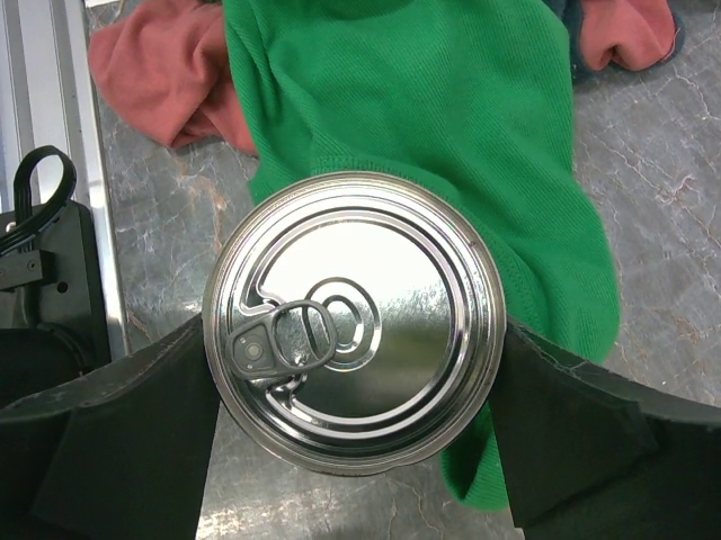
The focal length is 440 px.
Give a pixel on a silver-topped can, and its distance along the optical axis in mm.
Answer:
(355, 377), 120 mm

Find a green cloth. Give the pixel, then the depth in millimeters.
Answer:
(451,135), 198 millimeters

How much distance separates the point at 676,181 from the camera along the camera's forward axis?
233mm

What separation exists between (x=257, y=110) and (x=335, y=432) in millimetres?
157

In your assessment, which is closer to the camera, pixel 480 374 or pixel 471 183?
pixel 480 374

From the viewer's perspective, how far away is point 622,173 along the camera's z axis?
235 millimetres

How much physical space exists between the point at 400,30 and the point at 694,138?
17.1 centimetres

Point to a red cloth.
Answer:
(158, 79)

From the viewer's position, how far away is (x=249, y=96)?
209 mm

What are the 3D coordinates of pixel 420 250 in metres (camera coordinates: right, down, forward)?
(0.017, -0.006, 0.123)

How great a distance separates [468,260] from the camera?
0.401 ft

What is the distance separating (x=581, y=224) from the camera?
0.201 meters

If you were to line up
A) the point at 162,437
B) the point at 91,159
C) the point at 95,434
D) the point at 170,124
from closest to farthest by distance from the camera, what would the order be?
the point at 95,434, the point at 162,437, the point at 170,124, the point at 91,159

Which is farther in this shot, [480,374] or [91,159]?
[91,159]

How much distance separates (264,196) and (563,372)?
0.561 feet

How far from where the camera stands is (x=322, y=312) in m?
0.120

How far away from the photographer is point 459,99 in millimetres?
197

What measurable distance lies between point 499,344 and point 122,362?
94 mm

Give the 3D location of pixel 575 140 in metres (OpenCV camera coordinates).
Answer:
(0.118, -0.072, 0.240)

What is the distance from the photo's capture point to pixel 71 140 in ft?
0.851
